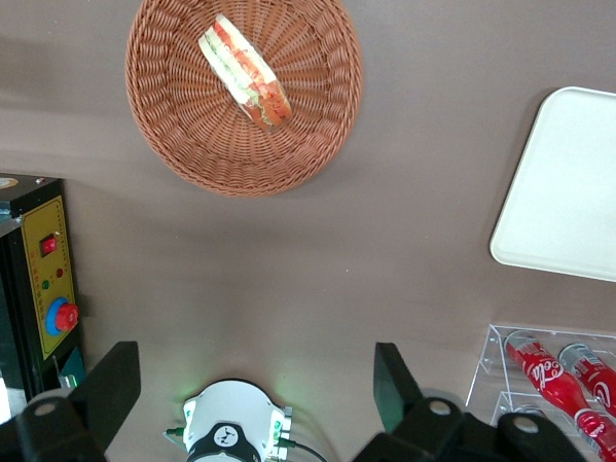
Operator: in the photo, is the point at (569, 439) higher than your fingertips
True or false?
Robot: false
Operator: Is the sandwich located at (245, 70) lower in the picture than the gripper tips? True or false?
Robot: false
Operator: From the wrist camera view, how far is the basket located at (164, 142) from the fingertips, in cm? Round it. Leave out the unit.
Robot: 43
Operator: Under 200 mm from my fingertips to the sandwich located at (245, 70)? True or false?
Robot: false
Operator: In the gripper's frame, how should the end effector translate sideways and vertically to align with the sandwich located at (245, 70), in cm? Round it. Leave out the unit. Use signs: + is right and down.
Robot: -4, -17
